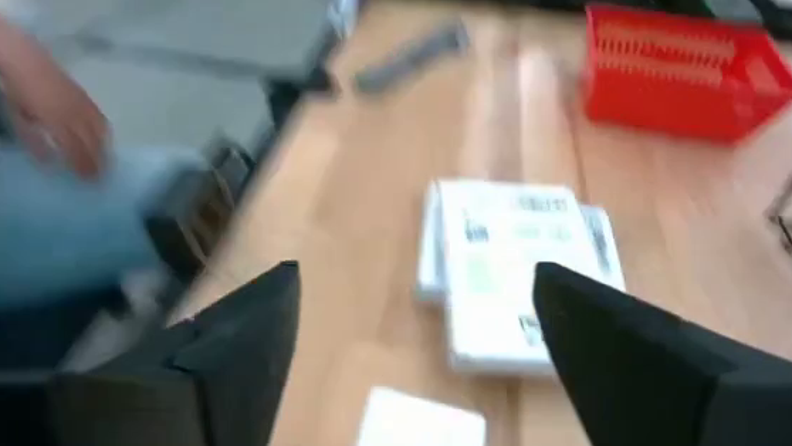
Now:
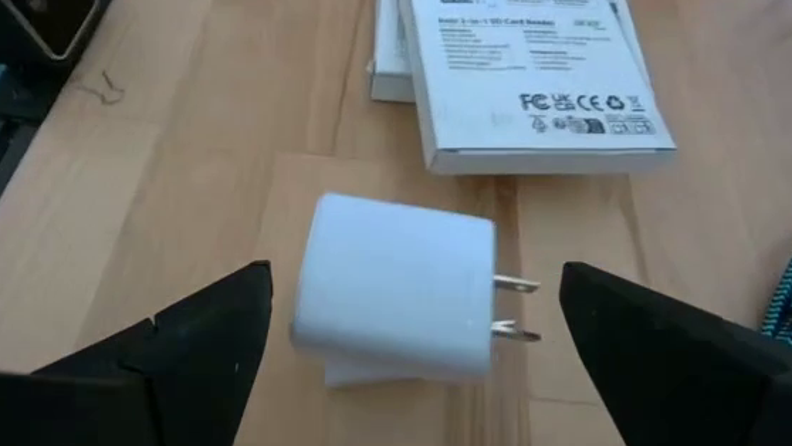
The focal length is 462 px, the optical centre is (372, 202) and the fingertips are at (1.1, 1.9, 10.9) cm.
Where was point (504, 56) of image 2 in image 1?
[509, 283]
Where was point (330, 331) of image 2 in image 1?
out of view
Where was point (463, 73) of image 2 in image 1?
[478, 296]
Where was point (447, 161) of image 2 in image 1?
[463, 362]
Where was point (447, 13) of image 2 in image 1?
[471, 249]
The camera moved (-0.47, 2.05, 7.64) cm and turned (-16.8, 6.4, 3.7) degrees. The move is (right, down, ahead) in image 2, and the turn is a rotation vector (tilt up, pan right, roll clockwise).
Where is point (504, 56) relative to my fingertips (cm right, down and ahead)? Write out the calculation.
Same point in image 1: (509, 283)
Lens distortion: small
Without the rotation = (509, 283) rotated by (16.8, -6.4, -3.7) degrees = (454, 139)
Disparity in y = 139 − 56 = 83 px
Pixels from centre = 139 − 202 = -63 px
Depth = (focal length × move down − pixels from centre × move ahead) / disparity = (462 × 2.05 − (-63) × 7.64) / 83 = (947.1 − (-481.32)) / 83 = 1428.42 / 83 = 17.2 cm
Right of the camera = (x − centre x) × depth / focal length = (504 − 372) × 17.2 / 462 = 4.9 cm
Down from the camera = (y − centre y) × depth / focal length = (56 − 202) × 17.2 / 462 = -5.4 cm
Offset = (right, down, depth) − fingertips = (4.9, -5.4, 17.2) − (1.1, 1.9, 10.9) = (3.8, -7.3, 6.3) cm
Would closing now pinch that exact spot? no
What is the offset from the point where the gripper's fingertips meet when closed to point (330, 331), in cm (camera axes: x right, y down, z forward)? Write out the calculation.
Same point in image 1: out of view, so can't triangulate
Depth ≈ 11.4 cm
Right of the camera = (x − centre x) × depth / focal length = (330 − 372) × 11.4 / 462 = -1.0 cm
Down from the camera = (y − centre y) × depth / focal length = (331 − 202) × 11.4 / 462 = 3.2 cm
Offset = (right, down, depth) − fingertips = (-1.0, 3.2, 11.4) − (1.1, 1.9, 10.9) = (-2.1, 1.3, 0.5) cm
Would closing now pinch that exact spot? maybe
